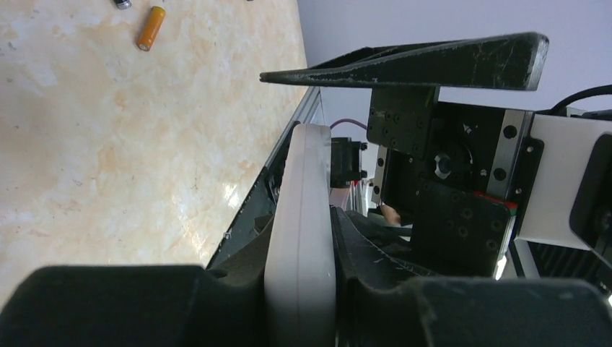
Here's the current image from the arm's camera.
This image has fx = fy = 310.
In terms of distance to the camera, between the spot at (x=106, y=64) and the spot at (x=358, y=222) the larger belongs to the spot at (x=106, y=64).
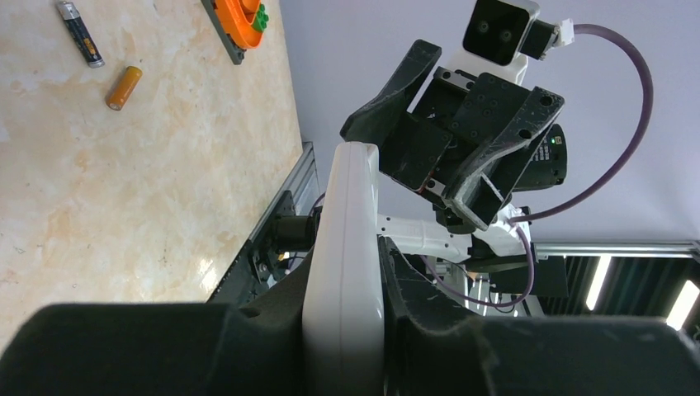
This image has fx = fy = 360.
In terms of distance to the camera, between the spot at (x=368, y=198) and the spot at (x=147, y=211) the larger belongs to the spot at (x=147, y=211).
